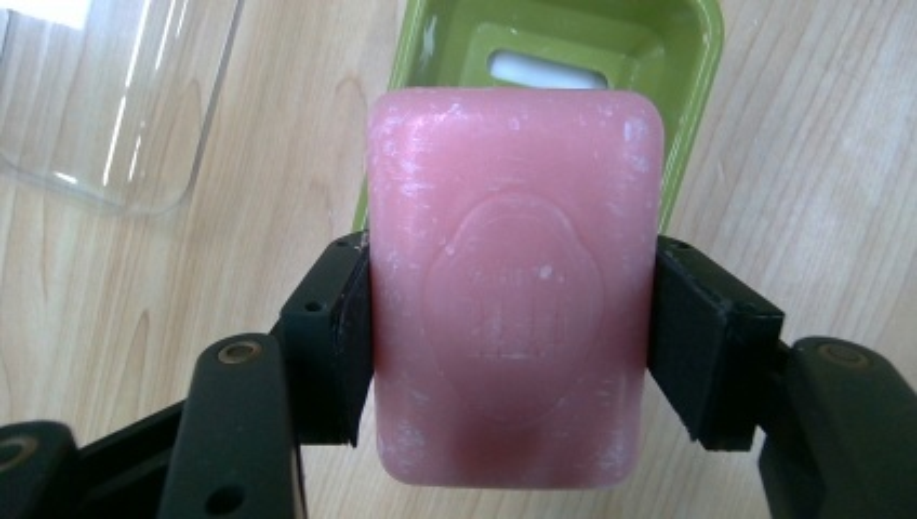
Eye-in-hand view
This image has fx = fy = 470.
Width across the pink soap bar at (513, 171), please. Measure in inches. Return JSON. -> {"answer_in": 1.9}
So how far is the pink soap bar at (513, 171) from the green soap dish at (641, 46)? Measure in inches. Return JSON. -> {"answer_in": 4.2}
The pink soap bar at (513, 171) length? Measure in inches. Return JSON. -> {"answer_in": 2.8}
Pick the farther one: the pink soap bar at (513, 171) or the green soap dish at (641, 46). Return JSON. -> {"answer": "green soap dish"}
